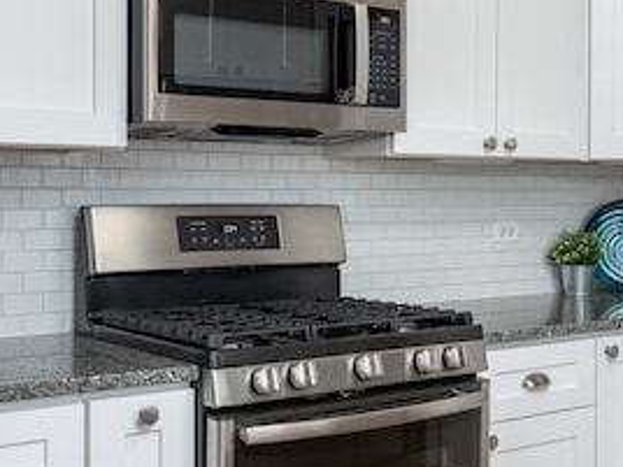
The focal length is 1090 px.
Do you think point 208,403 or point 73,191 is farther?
point 73,191

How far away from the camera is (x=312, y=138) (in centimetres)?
300

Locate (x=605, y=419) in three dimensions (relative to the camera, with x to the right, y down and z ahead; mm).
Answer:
(828, 523, 3023)

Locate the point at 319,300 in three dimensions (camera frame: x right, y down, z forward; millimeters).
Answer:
(24, 184, 2966)

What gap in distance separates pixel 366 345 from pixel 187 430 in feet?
1.41

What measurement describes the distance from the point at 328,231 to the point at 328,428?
89 cm

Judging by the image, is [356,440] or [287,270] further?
[287,270]

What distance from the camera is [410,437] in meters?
2.46

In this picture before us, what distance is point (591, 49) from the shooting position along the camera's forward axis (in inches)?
133

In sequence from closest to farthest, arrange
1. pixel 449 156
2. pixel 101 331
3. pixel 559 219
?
pixel 101 331 < pixel 449 156 < pixel 559 219

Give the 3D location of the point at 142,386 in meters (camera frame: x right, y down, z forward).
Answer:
(-0.33, 0.30, 2.14)

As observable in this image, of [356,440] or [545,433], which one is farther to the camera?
[545,433]

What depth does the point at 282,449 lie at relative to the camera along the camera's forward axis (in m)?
2.25

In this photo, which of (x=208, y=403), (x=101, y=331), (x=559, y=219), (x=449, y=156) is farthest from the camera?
(x=559, y=219)

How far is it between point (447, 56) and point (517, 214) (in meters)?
0.81

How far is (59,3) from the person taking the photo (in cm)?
237

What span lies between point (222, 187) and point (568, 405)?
1.11m

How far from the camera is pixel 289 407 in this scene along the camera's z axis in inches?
89.7

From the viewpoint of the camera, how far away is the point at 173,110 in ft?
8.08

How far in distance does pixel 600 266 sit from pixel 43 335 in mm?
1937

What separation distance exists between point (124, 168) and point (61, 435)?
92cm

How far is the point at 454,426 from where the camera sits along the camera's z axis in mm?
2547

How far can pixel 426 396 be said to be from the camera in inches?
97.7
